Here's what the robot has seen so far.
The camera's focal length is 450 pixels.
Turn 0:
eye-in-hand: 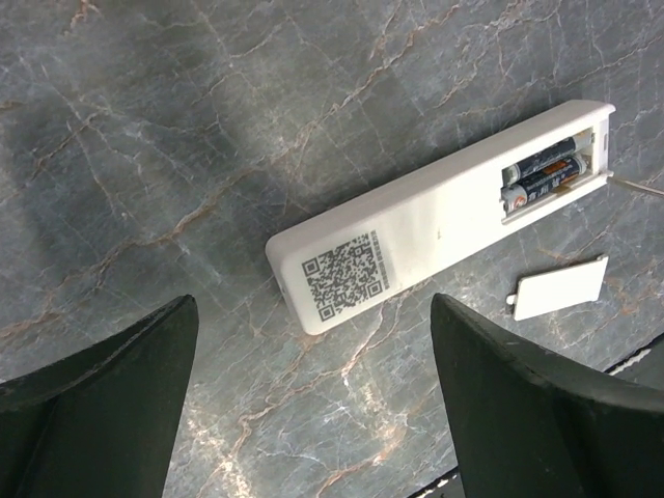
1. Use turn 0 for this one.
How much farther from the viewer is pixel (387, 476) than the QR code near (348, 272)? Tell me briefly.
About 0.085 m.
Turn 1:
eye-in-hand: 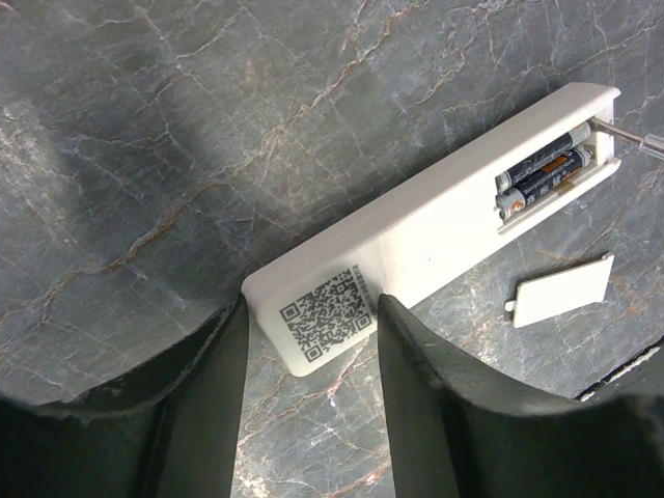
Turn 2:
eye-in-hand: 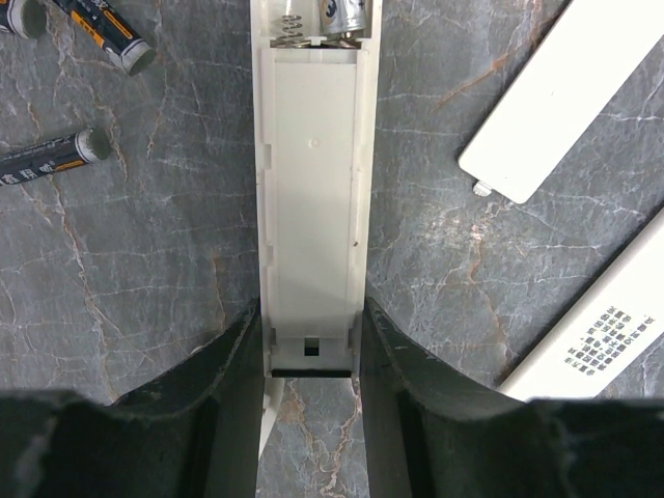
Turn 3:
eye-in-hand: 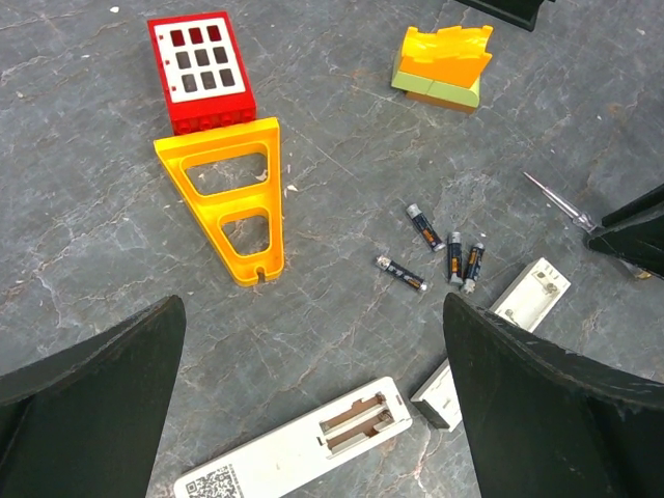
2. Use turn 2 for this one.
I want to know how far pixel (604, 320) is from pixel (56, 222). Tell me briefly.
Roughly 0.180 m.
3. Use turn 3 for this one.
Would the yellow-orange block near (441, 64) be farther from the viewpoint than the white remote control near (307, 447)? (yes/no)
Yes
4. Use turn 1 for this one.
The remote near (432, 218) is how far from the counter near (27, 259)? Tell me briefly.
Estimated: 0.119 m.
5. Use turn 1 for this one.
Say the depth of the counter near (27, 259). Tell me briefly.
0.119 m from the camera.
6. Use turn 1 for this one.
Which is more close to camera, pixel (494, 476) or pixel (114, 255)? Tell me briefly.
Pixel (494, 476) is nearer.
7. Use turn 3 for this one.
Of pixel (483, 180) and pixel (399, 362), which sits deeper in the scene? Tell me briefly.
The farther one is pixel (483, 180).
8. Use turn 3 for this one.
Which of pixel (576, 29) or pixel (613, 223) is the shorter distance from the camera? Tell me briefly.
Pixel (613, 223), by the look of it.
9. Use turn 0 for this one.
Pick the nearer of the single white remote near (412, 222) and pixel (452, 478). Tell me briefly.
It looks like the single white remote near (412, 222) is nearer.
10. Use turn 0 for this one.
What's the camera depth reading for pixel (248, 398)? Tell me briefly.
About 0.184 m from the camera.
